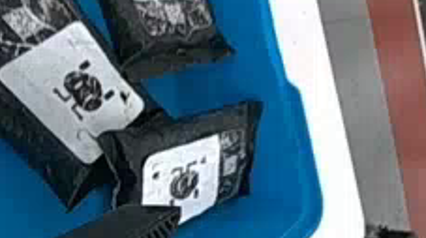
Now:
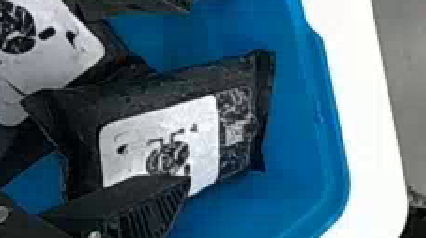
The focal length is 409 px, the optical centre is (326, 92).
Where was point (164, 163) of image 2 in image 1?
[181, 188]
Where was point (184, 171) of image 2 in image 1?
[194, 195]
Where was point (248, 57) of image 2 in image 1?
[241, 105]
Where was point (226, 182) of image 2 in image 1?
[221, 206]
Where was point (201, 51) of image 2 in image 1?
[202, 101]
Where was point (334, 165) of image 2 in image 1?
[310, 188]
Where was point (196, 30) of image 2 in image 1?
[198, 85]
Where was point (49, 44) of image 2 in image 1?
[110, 102]
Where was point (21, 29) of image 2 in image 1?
[93, 92]
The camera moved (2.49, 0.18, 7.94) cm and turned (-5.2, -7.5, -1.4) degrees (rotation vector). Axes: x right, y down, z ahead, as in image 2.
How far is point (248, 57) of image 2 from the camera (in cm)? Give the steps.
In image 1: (241, 105)
Lens distortion: small
With the camera's turn undone = (241, 105) rotated by (5.2, 7.5, 1.4) degrees = (296, 67)
Shift in x = 296 - 248 = 48 px
Pixels from centre = 296 - 326 = -30 px
Depth = (focal length · move right - pixels from centre · move ahead) / shift = (409 · 2.49 - (-30) · 7.94) / 48 = (1018.41 - (-238.2)) / 48 = 1256.61 / 48 = 26.2 cm
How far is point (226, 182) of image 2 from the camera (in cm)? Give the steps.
In image 1: (221, 206)
Lens distortion: small
With the camera's turn undone = (221, 206) rotated by (5.2, 7.5, 1.4) degrees = (276, 163)
Shift in x = 276 - 226 = 50 px
Pixels from centre = 276 - 326 = -50 px
Depth = (focal length · move right - pixels from centre · move ahead) / shift = (409 · 2.49 - (-50) · 7.94) / 50 = (1018.41 - (-397)) / 50 = 1415.41 / 50 = 28.3 cm
